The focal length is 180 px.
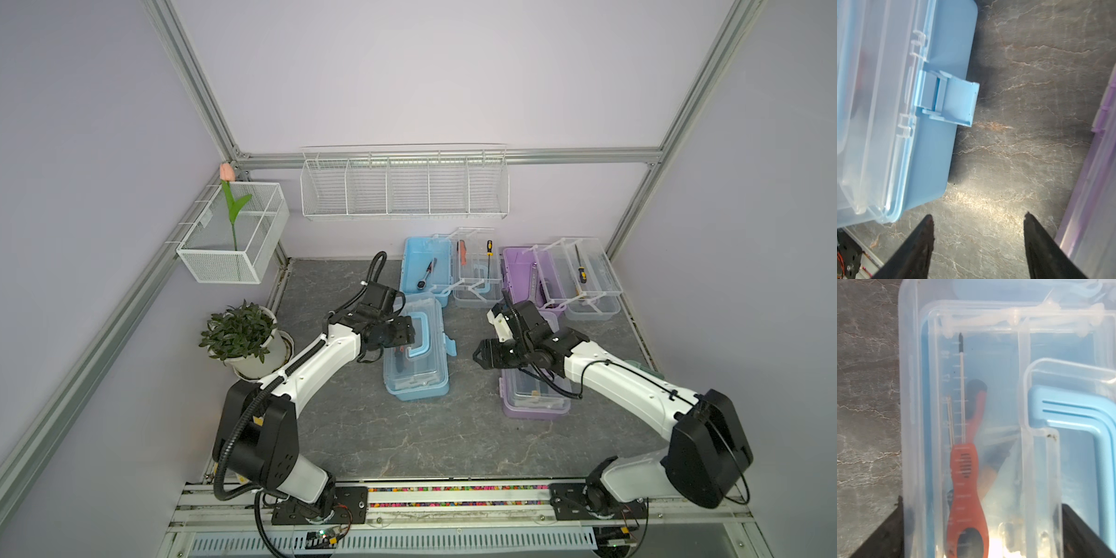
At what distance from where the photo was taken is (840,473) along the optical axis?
17.9 cm

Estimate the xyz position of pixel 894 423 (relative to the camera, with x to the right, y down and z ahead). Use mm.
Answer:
(-88, 5, 193)

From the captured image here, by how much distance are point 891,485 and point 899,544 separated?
0.409ft

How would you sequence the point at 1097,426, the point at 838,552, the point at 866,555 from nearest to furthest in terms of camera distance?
the point at 866,555, the point at 1097,426, the point at 838,552

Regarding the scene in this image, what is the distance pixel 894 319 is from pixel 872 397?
0.084 m

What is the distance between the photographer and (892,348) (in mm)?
193

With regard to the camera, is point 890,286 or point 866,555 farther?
point 890,286

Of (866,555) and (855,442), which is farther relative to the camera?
(855,442)

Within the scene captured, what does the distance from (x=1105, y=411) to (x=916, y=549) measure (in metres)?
0.115

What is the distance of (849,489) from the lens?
18.1cm

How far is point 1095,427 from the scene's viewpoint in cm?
9.6

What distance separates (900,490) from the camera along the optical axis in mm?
194

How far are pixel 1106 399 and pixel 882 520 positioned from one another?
0.721ft

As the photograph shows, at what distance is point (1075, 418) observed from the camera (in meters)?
0.097

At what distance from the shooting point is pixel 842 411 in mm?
180

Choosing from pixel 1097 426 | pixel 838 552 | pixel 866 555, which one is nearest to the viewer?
pixel 866 555

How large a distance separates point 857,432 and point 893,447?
0.038 meters

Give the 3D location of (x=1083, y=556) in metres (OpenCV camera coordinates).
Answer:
(0.041, 0.049, 0.070)

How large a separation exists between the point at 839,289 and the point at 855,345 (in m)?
0.055

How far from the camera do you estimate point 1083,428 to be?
9.8 centimetres

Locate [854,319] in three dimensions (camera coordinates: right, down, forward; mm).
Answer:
(-126, -96, 184)

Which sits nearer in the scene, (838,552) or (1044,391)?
(1044,391)

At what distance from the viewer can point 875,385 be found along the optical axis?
0.618 ft
